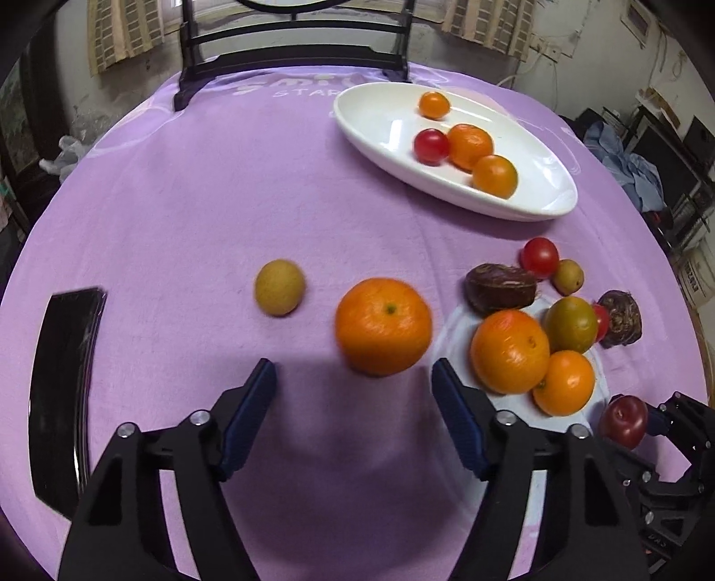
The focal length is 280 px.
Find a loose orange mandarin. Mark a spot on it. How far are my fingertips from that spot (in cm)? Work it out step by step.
Where the fingertips would meet: pixel (352, 366), depth ≈ 13.1 cm
Loose orange mandarin: pixel (384, 325), depth ≈ 10.8 cm
Ahead = object depth − fingertip depth = 10.8 − 13.1 = -2.3 cm
Right of the fingertips ≈ 1.2 cm
Down from the fingertips ≈ -2.3 cm
Straight-line distance = √(ahead² + right² + down²) = √((-2.3)² + 1.2² + (-2.3)²) = 3.5 cm
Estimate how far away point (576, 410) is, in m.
0.102
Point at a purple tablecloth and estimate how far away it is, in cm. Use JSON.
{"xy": [187, 214], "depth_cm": 16.5}
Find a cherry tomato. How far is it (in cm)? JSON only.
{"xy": [431, 145], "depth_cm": 19.2}
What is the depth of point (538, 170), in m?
0.240
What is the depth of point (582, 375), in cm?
10.0
